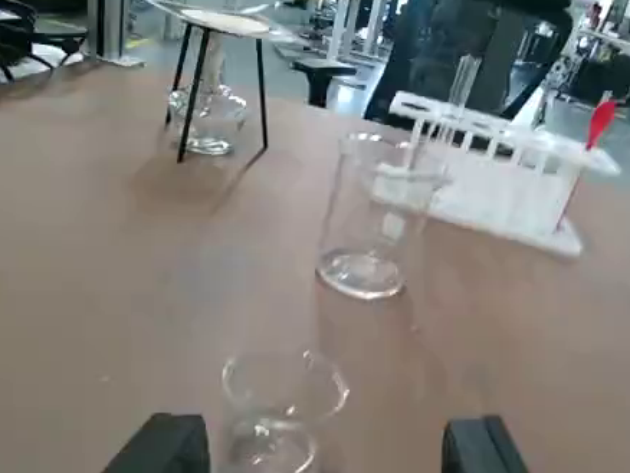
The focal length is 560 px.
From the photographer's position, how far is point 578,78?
5.577 meters

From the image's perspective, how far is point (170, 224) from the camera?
439 millimetres

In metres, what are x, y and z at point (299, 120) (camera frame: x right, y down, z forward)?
(-0.018, -0.155, 0.752)

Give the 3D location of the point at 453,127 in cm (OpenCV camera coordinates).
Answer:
(13.1, -10.2, 51.5)

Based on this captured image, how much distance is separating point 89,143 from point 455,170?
355 mm

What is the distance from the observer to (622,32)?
547.3 cm

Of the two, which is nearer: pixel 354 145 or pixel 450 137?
pixel 354 145

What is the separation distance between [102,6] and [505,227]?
61.6 cm

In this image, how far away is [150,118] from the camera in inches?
25.34

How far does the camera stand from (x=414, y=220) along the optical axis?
0.378 m

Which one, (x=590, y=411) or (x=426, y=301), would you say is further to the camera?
(x=426, y=301)

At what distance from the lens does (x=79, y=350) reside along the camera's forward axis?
301 millimetres

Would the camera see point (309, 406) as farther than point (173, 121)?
No

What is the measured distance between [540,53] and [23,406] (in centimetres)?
140.3

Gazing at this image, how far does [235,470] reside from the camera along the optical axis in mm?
250

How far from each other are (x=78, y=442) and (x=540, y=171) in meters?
0.452

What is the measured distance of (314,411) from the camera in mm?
292
